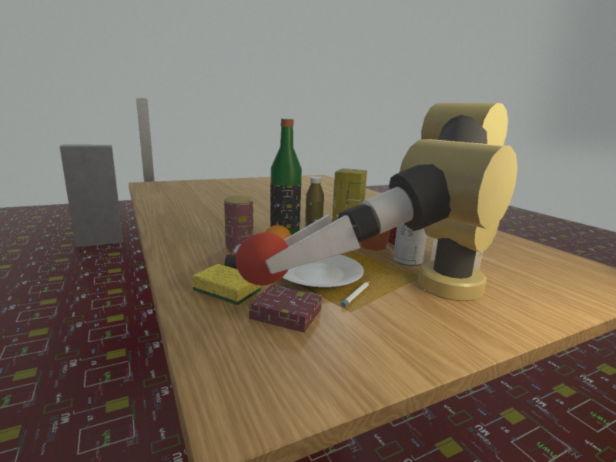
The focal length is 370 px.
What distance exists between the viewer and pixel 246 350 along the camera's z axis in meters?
0.510

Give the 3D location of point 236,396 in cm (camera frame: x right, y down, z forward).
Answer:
(-8.3, 19.1, 42.7)

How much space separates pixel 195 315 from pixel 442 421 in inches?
49.72

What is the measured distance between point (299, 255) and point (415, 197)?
0.467ft

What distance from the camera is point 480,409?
1517 mm

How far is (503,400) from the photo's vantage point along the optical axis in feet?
5.159

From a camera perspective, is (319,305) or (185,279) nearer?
(319,305)

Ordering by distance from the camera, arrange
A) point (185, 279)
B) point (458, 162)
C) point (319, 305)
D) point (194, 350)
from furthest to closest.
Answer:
point (185, 279) > point (319, 305) > point (194, 350) > point (458, 162)

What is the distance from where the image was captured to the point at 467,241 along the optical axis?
644 millimetres

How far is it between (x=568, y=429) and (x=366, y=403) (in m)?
1.493

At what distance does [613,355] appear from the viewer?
191.1 cm

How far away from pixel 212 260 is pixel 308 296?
295 millimetres

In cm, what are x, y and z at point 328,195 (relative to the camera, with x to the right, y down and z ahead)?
(8.3, -14.3, 151.1)

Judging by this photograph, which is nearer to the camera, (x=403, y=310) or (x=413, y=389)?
(x=413, y=389)

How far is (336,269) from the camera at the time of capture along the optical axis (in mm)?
778

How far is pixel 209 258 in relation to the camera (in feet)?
2.703

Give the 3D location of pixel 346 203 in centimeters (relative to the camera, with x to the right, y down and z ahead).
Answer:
(9.8, -7.0, 95.5)

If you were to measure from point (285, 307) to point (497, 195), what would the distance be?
1.093 feet

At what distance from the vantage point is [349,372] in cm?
47.6

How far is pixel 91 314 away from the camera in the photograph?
6.857ft

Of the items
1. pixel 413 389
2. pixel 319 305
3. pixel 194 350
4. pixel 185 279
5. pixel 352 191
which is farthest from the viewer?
pixel 352 191

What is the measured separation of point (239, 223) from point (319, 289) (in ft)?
0.858
